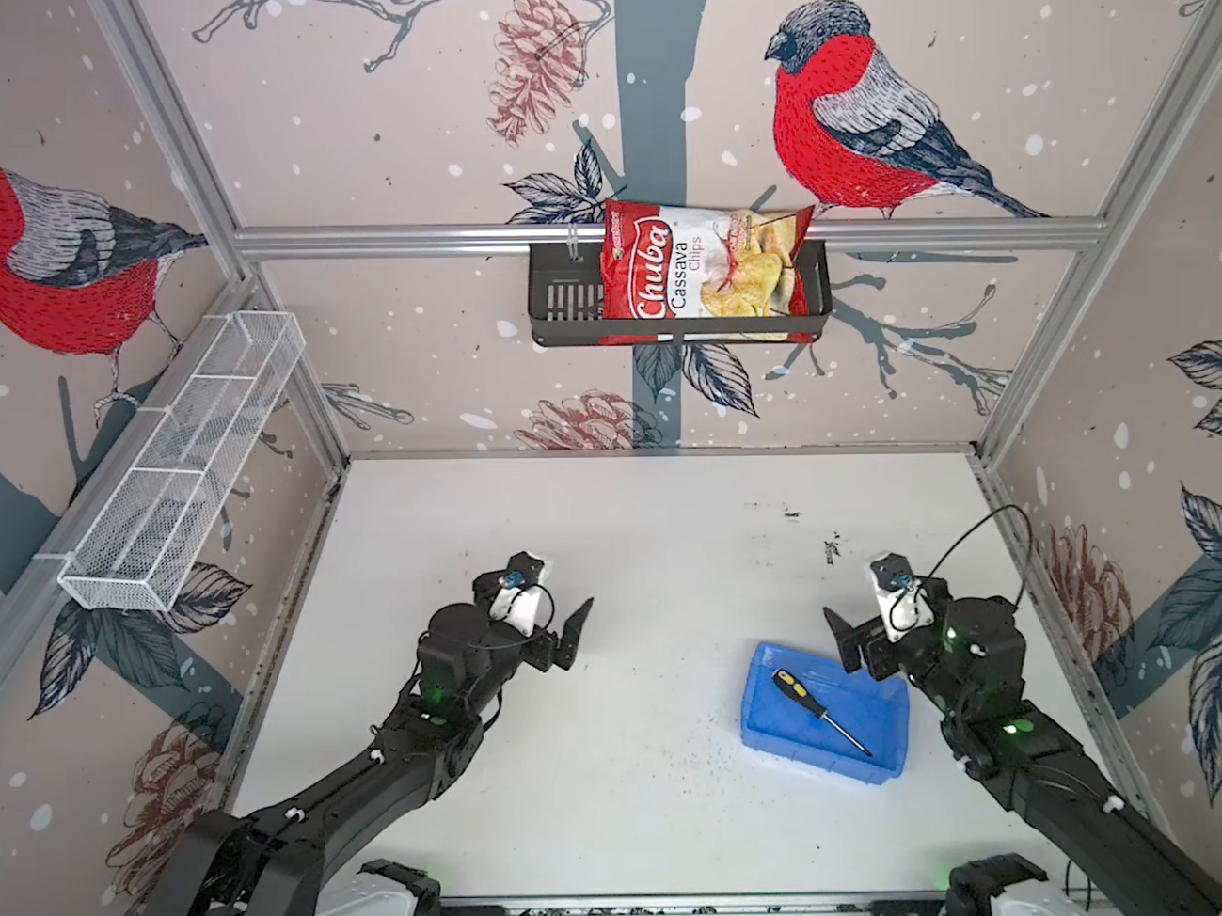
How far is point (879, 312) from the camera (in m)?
1.069
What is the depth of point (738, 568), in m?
1.077
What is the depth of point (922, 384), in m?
1.176
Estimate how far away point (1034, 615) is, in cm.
102.4
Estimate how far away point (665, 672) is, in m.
0.961
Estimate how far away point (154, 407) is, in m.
0.782
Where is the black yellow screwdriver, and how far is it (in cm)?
(794, 686), 91.9 cm
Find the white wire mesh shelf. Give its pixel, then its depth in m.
(171, 494), 0.763 m
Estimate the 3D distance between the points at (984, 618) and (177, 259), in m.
1.017
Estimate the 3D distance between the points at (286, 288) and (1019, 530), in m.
1.251
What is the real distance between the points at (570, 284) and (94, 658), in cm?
71.9
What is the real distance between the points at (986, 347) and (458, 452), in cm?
92.2
